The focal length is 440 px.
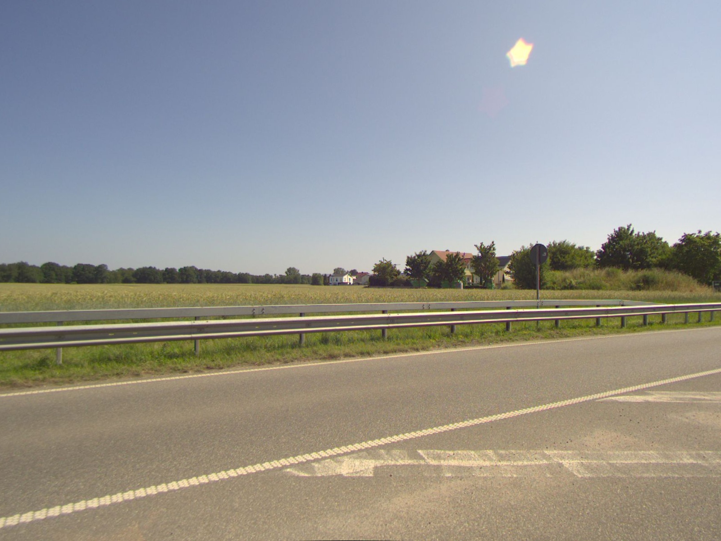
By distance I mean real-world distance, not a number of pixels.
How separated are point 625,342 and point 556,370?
432 centimetres

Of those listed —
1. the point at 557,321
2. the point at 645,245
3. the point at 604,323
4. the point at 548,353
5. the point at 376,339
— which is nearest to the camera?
the point at 548,353

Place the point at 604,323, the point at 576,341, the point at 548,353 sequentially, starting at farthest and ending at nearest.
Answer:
1. the point at 604,323
2. the point at 576,341
3. the point at 548,353

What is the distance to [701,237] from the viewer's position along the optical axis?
55.8 m

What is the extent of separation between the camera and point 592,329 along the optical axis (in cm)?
1233

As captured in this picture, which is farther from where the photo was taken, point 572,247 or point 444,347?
point 572,247

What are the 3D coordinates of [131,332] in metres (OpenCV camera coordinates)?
(-3.62, 0.93, 6.93)

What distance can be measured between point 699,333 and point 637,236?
67.0 m

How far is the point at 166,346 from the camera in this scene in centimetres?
823

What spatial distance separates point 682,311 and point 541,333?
13.1 m

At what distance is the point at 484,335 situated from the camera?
10.3 metres

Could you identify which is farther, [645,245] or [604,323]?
[645,245]

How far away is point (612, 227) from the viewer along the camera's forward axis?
71.2m

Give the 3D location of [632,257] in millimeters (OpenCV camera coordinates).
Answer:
(40761, -1802, 67227)

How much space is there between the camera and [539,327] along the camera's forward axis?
11.8 meters

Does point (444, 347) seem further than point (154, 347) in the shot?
Yes

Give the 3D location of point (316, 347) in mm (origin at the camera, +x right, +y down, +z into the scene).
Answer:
(-819, 1360, 8121)

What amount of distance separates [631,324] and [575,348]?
6.09 meters

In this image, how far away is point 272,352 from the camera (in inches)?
305

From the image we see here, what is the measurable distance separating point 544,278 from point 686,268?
17.9m

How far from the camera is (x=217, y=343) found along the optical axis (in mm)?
8409

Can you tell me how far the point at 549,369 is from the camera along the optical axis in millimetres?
6929

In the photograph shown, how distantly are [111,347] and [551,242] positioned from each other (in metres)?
80.7
